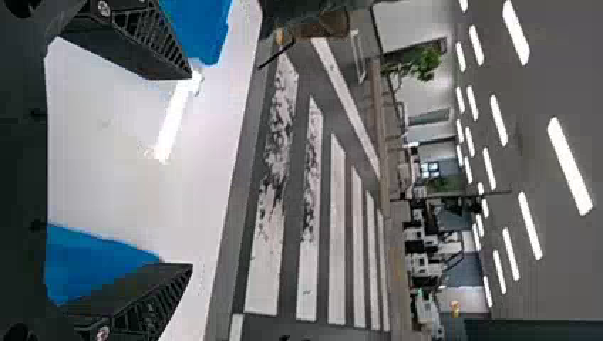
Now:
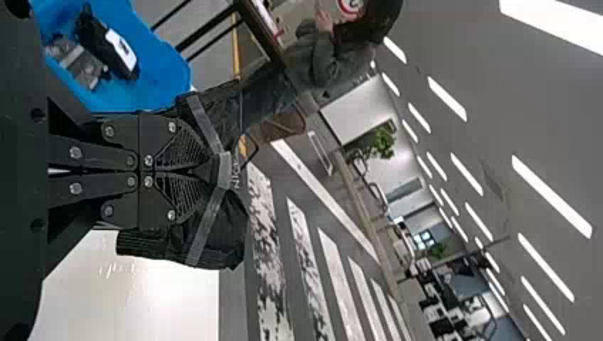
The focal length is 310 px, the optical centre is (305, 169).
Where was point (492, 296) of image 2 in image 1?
[471, 235]
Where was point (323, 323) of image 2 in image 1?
[312, 216]
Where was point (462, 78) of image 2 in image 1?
[544, 14]
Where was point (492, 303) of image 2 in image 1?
[468, 240]
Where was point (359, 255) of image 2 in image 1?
[363, 167]
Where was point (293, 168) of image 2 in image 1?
[325, 68]
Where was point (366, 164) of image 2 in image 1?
[400, 80]
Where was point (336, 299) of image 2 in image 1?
[329, 200]
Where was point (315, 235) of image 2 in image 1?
[327, 139]
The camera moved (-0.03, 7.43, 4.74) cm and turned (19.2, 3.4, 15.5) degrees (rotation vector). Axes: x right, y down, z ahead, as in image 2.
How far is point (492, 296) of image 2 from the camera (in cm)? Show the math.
In image 1: (471, 235)
Lens distortion: small
Without the rotation = (471, 235) rotated by (-19.2, -3.4, -15.5) degrees = (492, 299)
Disparity in y = 299 - 296 = 3 px, too small to triangulate
Estimated depth: about 750.7 cm
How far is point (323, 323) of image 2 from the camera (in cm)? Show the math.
In image 1: (312, 216)
Lens distortion: small
Without the rotation = (312, 216) rotated by (-19.2, -3.4, -15.5) degrees = (322, 330)
Disparity in y = 330 - 323 = 7 px, too small to triangulate
Estimated depth: about 265.3 cm
